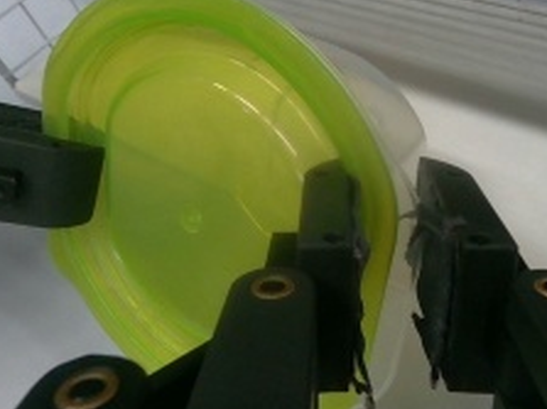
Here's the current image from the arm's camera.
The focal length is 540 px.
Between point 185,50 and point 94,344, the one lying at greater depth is point 94,344.
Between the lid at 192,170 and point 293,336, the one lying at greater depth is the lid at 192,170.
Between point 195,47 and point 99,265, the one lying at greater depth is point 99,265.
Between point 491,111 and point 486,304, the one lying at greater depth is point 491,111.
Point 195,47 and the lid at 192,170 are twenty-nine millimetres apart.
